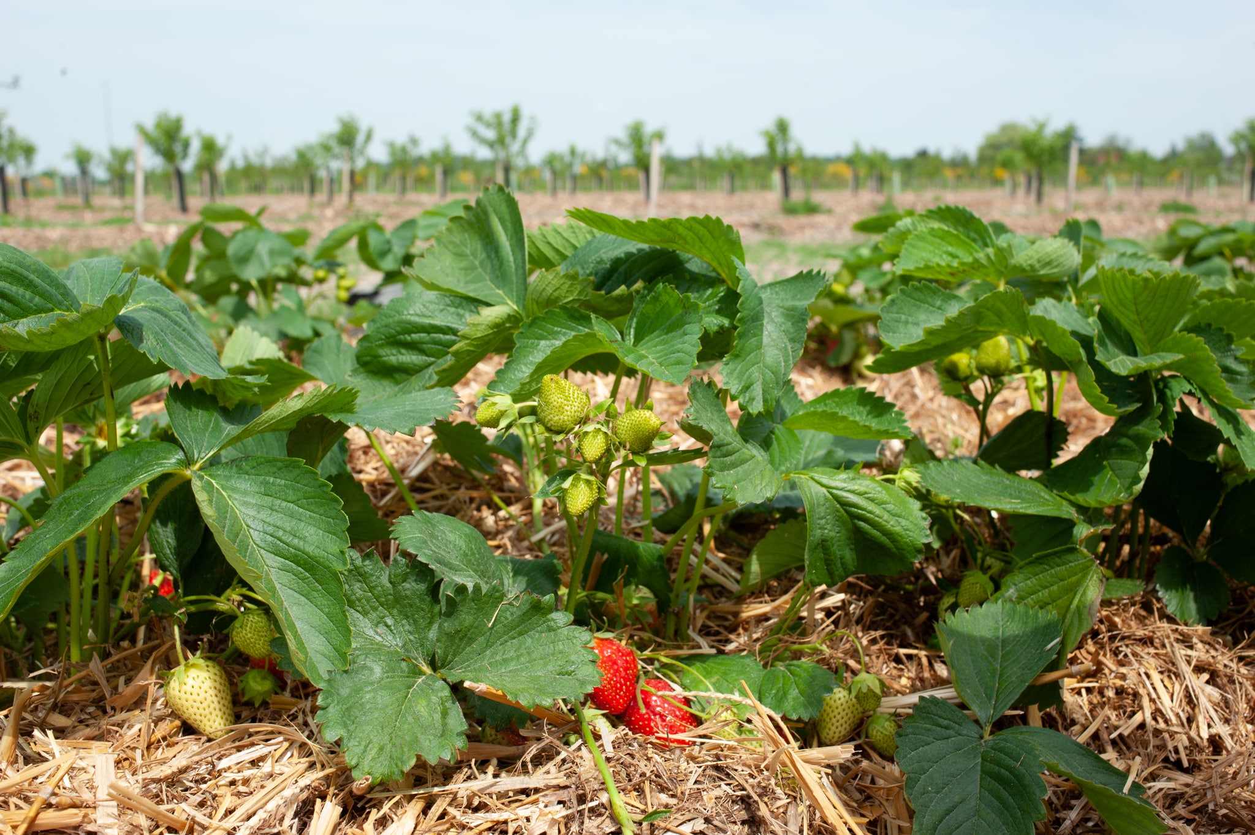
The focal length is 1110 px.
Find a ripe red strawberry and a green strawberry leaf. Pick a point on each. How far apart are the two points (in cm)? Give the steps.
Ripe red strawberry: pixel (614, 676), depth: about 48.5 cm
Green strawberry leaf: pixel (436, 658), depth: about 46.0 cm
Offset in the image plane: about 7.4 cm
Depth offset = 48.5 - 46.0 = 2.5 cm
Distance = sqrt(offset in the image plane^2 + depth offset^2) = sqrt(7.4^2 + 2.5^2) = 7.8 cm
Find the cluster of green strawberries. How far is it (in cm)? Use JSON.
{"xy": [583, 432], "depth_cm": 44.7}
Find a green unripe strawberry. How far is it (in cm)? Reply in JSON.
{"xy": [201, 696], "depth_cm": 48.1}
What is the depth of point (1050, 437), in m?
0.604
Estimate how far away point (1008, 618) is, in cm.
50.1
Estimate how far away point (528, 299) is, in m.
0.525
